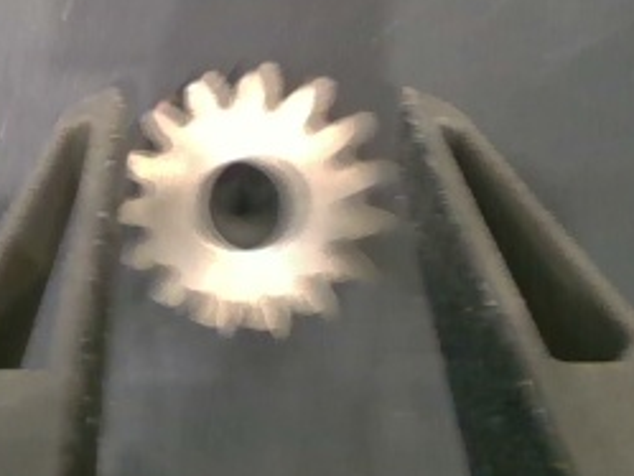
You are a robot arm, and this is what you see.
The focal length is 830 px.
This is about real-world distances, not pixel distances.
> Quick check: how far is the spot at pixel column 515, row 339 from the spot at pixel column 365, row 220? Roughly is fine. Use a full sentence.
distance from the spot at pixel column 515, row 339 to the spot at pixel column 365, row 220 is roughly 7 cm
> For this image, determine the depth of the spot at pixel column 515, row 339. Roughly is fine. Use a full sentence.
Along the camera's viewing axis, the spot at pixel column 515, row 339 is 8 cm out.
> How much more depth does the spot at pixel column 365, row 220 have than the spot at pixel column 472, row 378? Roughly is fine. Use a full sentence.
The depth gap between the spot at pixel column 472, row 378 and the farther spot at pixel column 365, row 220 is 6 cm.
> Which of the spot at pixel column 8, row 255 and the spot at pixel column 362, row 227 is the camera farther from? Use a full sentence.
Between the spot at pixel column 8, row 255 and the spot at pixel column 362, row 227, the one lying at greater depth is the spot at pixel column 362, row 227.
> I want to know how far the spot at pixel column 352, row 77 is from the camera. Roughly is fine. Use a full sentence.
The scene depth at the spot at pixel column 352, row 77 is 15 cm.
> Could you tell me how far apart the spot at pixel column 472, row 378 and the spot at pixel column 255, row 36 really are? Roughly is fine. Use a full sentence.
The spot at pixel column 472, row 378 and the spot at pixel column 255, row 36 sit about 8 cm from each other.
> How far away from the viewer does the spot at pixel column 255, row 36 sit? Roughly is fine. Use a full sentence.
The camera is separated from the spot at pixel column 255, row 36 by 15 cm.
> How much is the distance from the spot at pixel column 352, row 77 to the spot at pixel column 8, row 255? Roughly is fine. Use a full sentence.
The Euclidean distance from the spot at pixel column 352, row 77 to the spot at pixel column 8, row 255 measures 8 cm.
